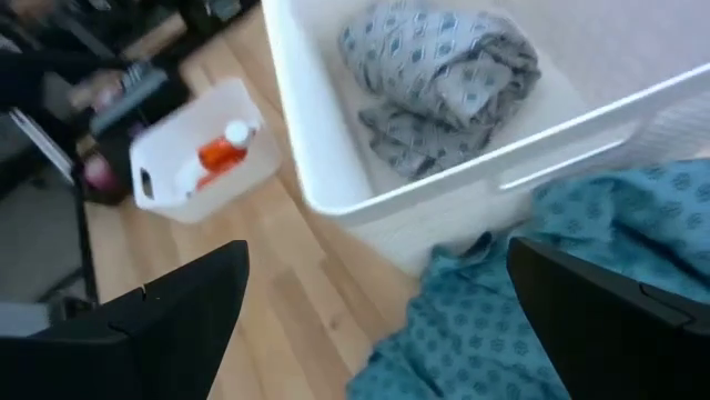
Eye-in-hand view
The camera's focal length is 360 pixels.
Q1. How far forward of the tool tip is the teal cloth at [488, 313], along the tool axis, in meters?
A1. 0.129

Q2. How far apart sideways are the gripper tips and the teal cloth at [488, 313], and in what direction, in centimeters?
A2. right: 9.0

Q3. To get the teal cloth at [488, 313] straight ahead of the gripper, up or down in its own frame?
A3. down

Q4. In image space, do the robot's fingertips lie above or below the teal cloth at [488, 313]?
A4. above

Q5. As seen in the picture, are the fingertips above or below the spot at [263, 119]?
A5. below

